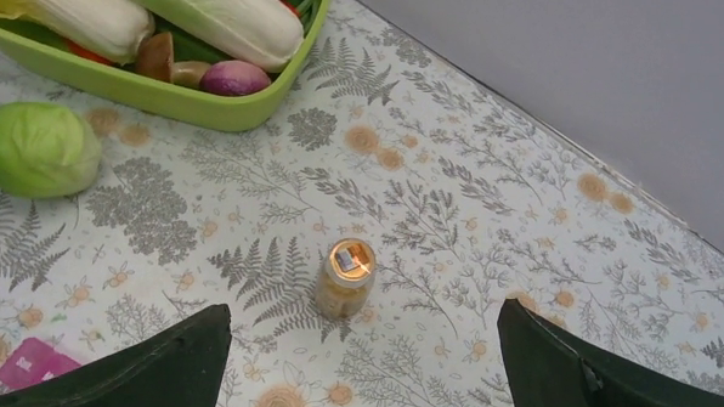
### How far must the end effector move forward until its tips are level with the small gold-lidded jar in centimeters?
15 cm

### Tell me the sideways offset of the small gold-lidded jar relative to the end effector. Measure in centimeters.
left: 2 cm

